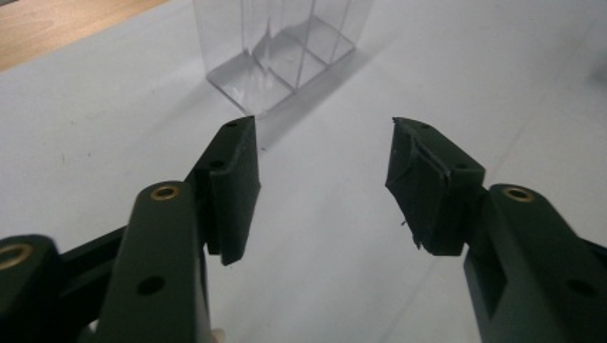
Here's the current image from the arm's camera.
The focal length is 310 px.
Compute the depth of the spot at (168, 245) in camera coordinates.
Approximately 0.062 meters
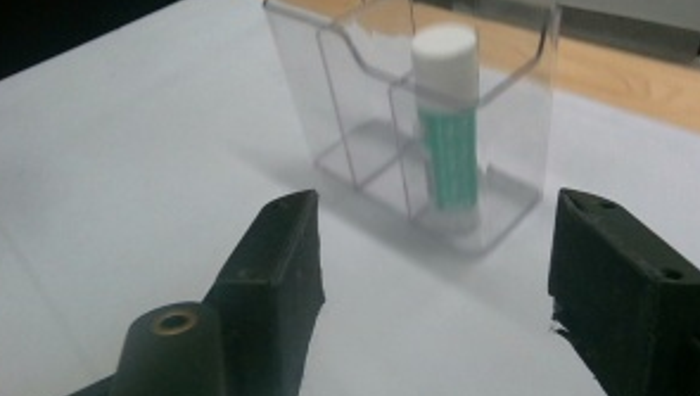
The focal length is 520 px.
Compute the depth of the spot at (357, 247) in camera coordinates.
Approximately 0.260 meters
